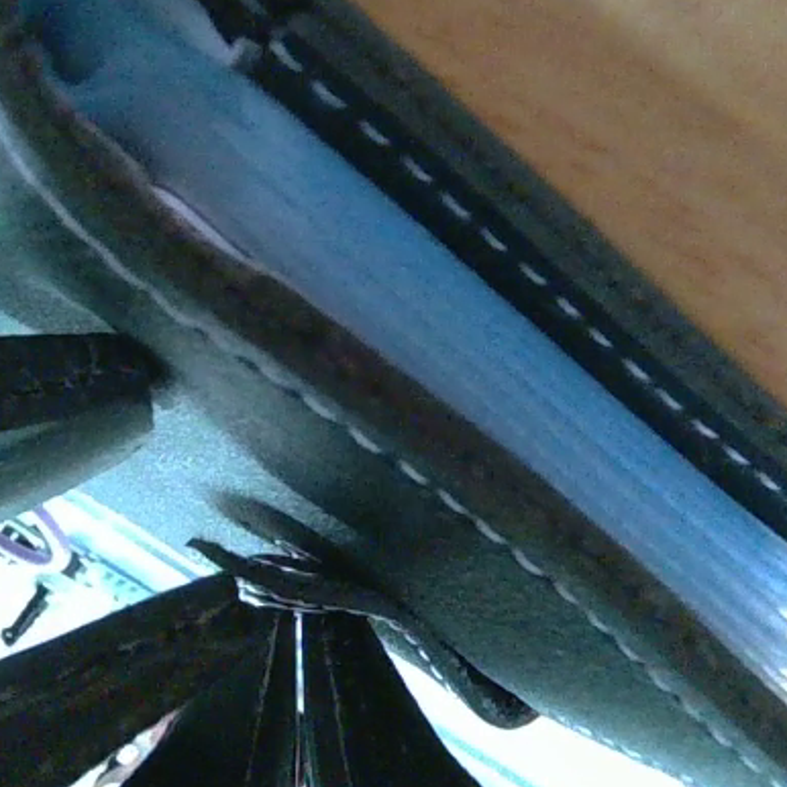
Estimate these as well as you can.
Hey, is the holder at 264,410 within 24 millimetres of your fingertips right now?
no
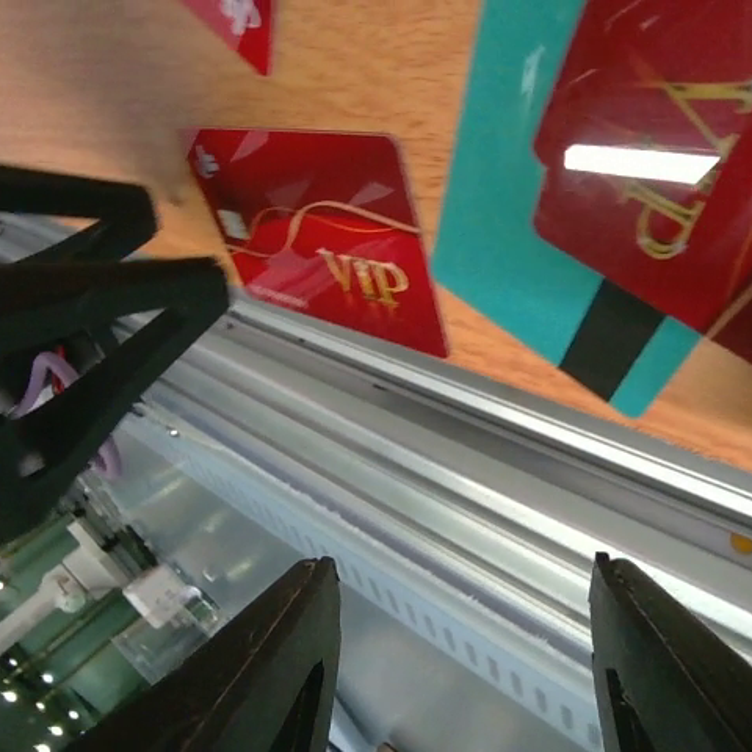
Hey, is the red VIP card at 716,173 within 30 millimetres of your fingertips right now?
no
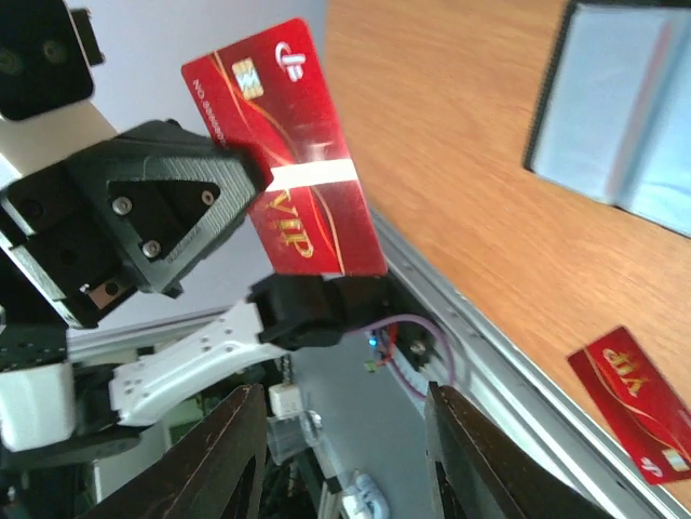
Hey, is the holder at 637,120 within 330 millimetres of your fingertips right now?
yes
